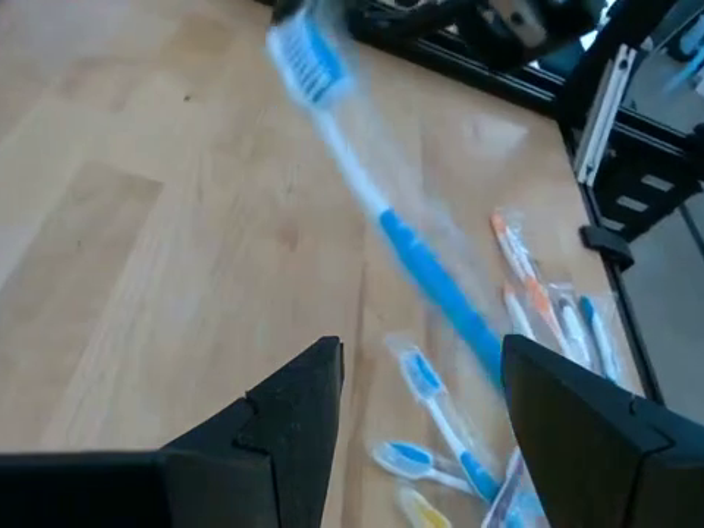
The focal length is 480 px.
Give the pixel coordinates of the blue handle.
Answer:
[452,299]

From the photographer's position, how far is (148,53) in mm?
389

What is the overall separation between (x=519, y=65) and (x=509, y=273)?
0.202 m

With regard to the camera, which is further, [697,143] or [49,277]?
[697,143]

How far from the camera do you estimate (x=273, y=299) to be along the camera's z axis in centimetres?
29.1

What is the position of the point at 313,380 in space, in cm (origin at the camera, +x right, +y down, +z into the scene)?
(-0.7, 2.0, 8.2)

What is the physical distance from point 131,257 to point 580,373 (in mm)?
257

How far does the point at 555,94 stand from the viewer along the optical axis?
0.564 metres

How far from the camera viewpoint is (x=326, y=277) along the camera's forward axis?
31.4 centimetres

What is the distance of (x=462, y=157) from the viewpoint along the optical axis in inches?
17.86

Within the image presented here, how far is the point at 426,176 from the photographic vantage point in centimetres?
41.4

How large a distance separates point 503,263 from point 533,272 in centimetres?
2.5

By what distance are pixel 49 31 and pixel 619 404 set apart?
1.452 ft

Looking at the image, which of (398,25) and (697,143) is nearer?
(398,25)

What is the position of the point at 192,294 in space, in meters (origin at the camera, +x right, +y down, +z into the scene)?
(-0.091, 0.017, 0.276)

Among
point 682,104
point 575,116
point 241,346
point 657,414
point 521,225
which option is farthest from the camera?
point 682,104

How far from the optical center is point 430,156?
0.436m

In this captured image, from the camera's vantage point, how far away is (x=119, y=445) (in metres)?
0.219
